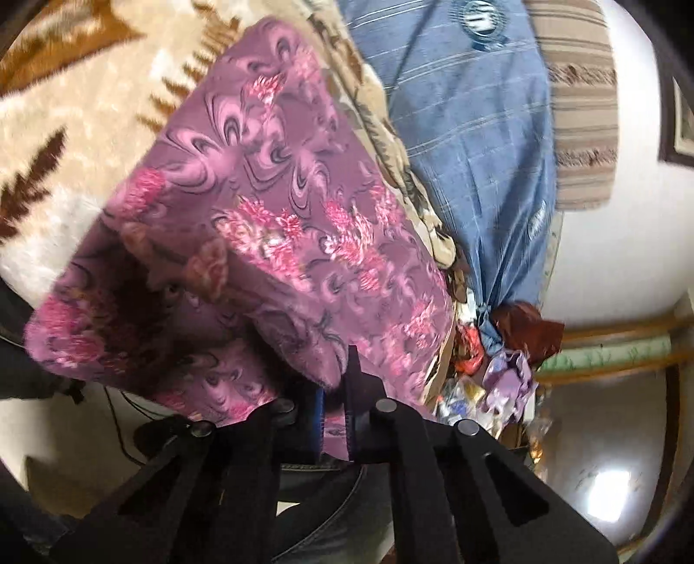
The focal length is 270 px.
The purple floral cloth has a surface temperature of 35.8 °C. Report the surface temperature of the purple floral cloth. The purple floral cloth has a surface temperature of 35.8 °C.
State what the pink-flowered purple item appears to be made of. Fabric
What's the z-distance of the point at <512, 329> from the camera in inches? 30.8 inches.
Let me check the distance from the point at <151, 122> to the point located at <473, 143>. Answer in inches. 23.2 inches.
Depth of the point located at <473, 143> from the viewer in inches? 18.6 inches.
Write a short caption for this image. Gripper reaching for purple floral fabric
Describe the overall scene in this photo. A dark two-fingered gripper reaches toward a purple fabric with pink flowers and swirling patterns, spread over a cream and brown leaf-patterned cover. Beyond it are a blue cloth with pale lines, a striped beige textile and a cluster of plastic bags. A pale wall and a bright reflection appear on the right.
